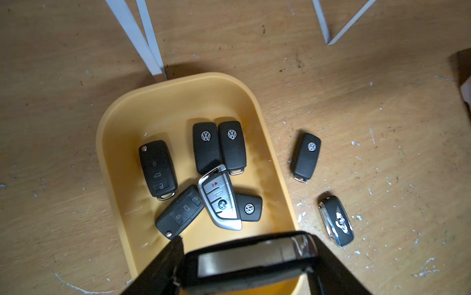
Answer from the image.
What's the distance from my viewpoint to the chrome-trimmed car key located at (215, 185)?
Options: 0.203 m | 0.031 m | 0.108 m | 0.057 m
0.203 m
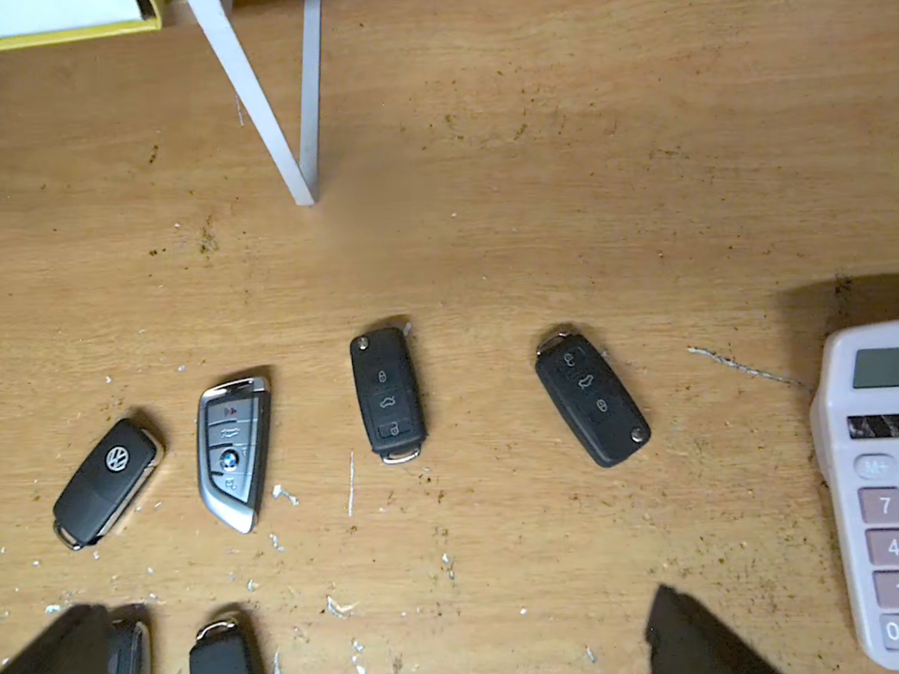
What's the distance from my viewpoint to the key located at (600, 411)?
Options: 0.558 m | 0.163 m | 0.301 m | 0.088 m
0.301 m
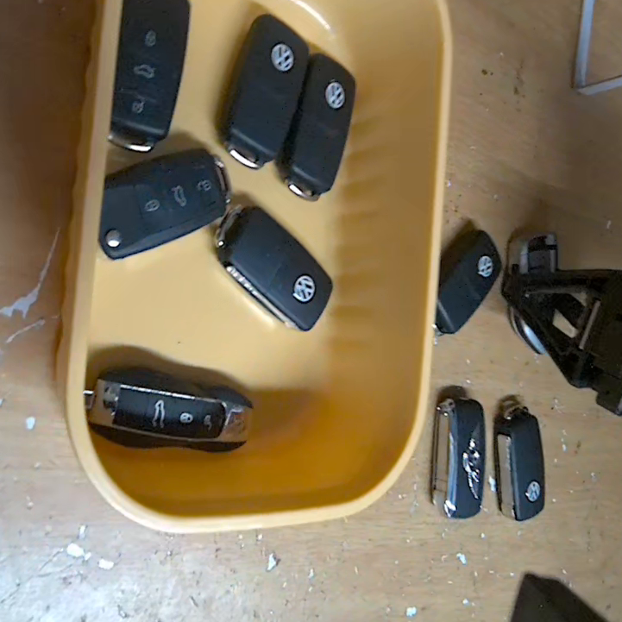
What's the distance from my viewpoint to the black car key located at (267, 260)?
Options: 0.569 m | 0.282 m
0.282 m
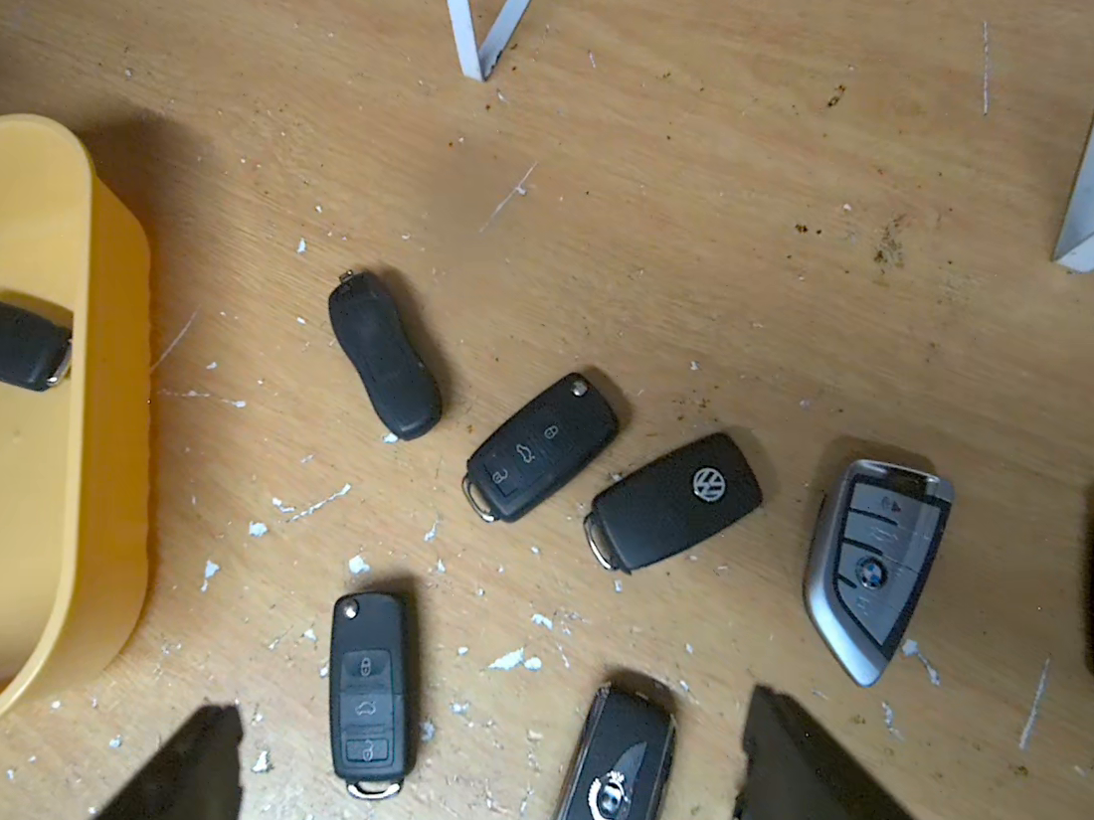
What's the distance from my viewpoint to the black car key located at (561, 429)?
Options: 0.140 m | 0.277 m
0.277 m
